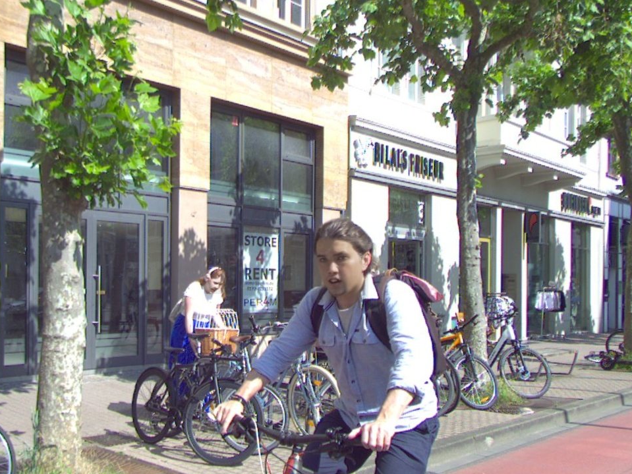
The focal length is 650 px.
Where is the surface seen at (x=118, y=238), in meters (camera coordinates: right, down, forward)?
(-4.66, 0.02, 14.99)

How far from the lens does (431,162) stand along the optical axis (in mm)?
17246

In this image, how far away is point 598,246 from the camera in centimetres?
2623

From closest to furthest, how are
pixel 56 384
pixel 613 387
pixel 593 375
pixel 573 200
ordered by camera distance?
pixel 56 384
pixel 613 387
pixel 593 375
pixel 573 200

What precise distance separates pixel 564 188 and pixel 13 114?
2228cm

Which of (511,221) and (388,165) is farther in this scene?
(511,221)

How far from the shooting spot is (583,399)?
9.23m

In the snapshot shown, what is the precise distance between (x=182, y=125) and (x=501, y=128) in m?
14.9

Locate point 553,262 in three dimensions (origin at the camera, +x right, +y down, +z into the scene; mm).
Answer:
(7615, 847, 23345)

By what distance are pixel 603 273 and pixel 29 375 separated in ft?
75.5

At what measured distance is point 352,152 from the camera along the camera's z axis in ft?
48.5

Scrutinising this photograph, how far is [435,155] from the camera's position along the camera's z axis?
1745 cm

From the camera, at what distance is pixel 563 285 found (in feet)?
77.3

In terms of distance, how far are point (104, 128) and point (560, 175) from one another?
2032cm

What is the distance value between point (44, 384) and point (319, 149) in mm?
7625

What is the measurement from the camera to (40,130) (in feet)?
13.8

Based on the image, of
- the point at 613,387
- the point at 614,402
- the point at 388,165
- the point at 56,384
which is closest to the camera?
the point at 56,384

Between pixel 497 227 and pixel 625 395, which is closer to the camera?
pixel 625 395

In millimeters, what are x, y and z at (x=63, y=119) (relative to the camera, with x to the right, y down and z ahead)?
(-1870, -847, 4669)

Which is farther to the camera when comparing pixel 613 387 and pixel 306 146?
pixel 306 146

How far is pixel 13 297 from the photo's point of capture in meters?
16.6

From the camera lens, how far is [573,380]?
1145cm

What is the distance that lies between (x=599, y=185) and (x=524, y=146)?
28.1 feet
